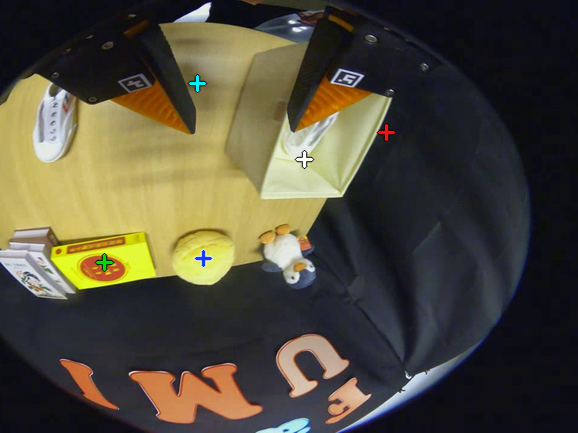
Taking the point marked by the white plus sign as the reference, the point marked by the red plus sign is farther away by 0.340 m.
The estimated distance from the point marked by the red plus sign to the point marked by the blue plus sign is 0.939 m.
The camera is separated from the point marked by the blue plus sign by 0.402 m.
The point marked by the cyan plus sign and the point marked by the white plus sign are 0.288 m apart.
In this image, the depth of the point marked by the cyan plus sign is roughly 0.224 m.
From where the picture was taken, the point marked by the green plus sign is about 0.296 m away.
